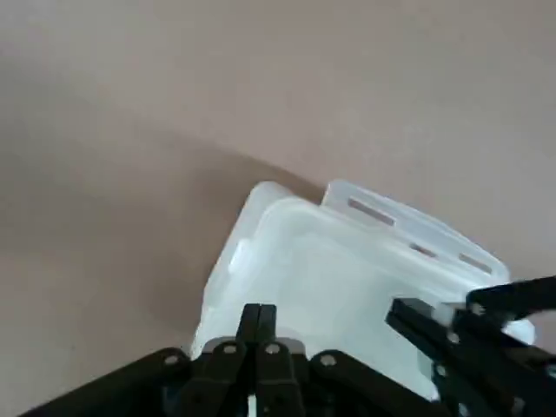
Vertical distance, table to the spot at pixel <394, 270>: 13.0 cm
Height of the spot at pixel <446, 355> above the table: 17.1 cm
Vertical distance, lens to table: 30.1 cm
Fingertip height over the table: 16.7 cm
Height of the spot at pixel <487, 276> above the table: 11.2 cm
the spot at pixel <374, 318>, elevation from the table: 13.2 cm
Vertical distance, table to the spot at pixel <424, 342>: 15.5 cm
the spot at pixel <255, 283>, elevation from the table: 12.4 cm
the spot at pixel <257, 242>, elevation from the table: 11.7 cm
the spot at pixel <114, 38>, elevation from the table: 0.0 cm
